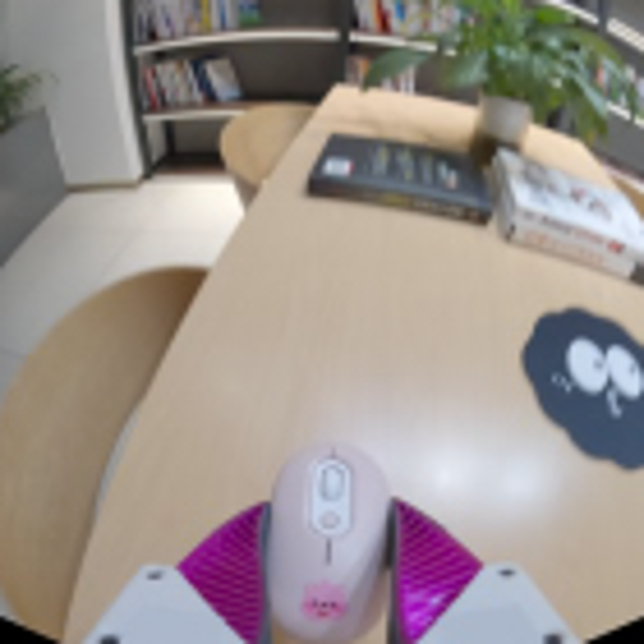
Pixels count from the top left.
1. If you measured from the camera, how much farther would point (425,103) be than point (637,508) (centimeters)?
roughly 64.7 cm
2. Could you estimate how far point (315,241) is from the camera (centimeters)?
roughly 45.7 cm
3. how far away is point (310,255) from the camera in this shot
[centimeters]
roughly 44.1 cm
4. distance from camera to point (121,62) (centimeters)?
roughly 155.8 cm
